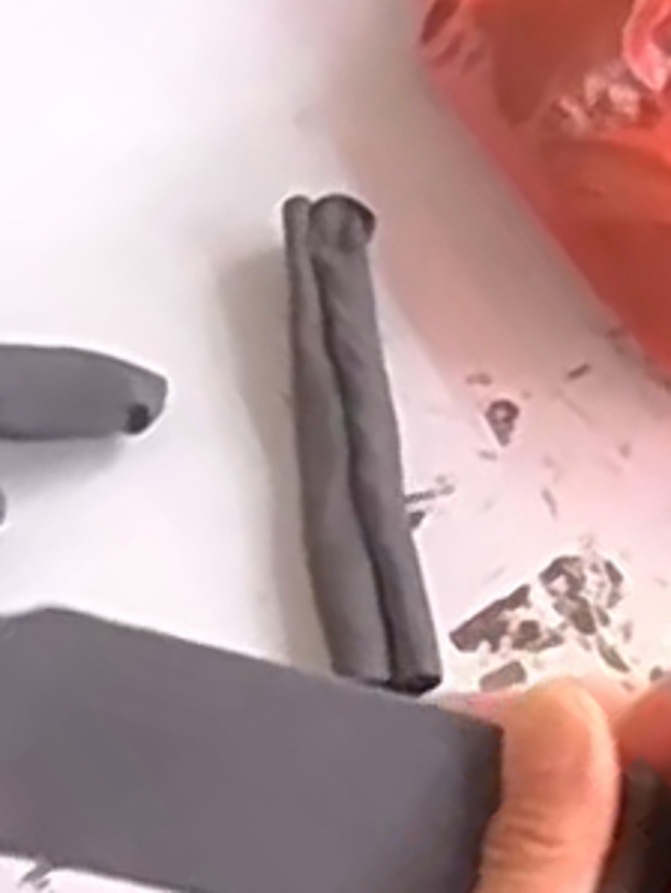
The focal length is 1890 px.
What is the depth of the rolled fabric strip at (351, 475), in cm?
62.8
